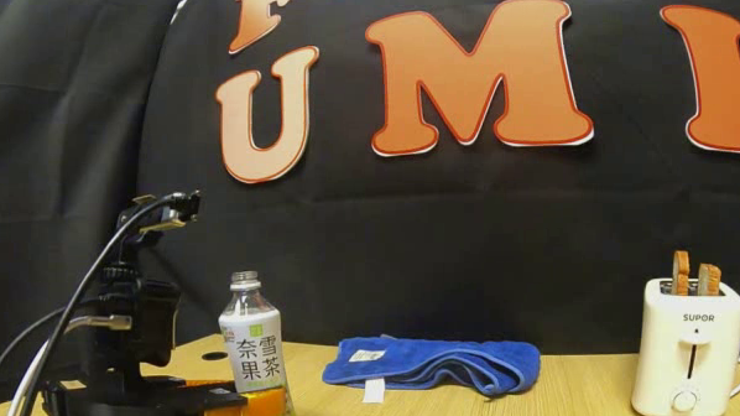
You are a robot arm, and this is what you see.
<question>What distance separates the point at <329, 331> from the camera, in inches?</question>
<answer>around 30.0 in</answer>
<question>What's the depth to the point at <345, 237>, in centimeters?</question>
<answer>around 75.0 cm</answer>
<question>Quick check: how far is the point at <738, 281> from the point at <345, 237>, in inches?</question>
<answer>around 27.7 in</answer>
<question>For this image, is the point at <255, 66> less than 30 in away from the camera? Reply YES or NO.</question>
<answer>NO</answer>
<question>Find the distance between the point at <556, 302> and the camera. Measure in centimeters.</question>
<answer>around 57.4 cm</answer>
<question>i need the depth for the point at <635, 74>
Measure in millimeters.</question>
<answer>around 503 mm</answer>
